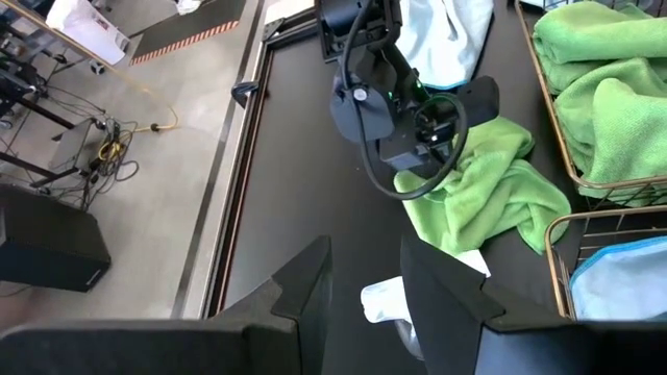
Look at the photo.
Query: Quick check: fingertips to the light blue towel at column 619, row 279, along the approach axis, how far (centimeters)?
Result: 15.8 cm.
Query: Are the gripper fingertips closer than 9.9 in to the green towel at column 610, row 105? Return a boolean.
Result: False
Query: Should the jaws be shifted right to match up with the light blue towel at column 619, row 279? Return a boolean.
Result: True
